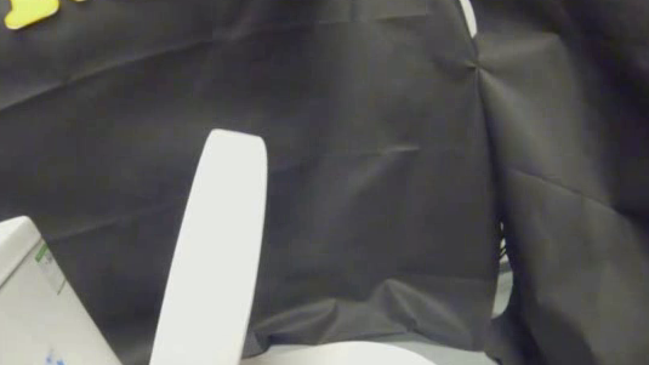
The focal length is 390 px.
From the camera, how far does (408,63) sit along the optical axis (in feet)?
2.830

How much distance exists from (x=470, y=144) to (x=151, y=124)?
28.39 inches

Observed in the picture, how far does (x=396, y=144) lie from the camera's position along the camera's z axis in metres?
0.951

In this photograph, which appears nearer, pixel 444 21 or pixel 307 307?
pixel 444 21

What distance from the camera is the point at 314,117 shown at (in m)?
0.931

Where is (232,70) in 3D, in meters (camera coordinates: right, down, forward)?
(-0.185, -0.293, 0.832)

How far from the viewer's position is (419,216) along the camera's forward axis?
0.987m

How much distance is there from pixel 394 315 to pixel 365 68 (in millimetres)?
775

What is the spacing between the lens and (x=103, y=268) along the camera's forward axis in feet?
2.809

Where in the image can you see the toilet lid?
(212, 287)

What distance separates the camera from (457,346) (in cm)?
97.1

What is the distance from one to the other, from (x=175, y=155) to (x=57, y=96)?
0.315 m

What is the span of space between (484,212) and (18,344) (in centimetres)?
95.8

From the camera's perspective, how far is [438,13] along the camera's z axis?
779 millimetres

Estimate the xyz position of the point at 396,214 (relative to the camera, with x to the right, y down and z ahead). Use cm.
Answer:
(18.7, 8.5, 100.3)

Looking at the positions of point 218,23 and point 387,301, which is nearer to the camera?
point 218,23

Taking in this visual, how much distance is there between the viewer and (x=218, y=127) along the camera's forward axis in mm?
862
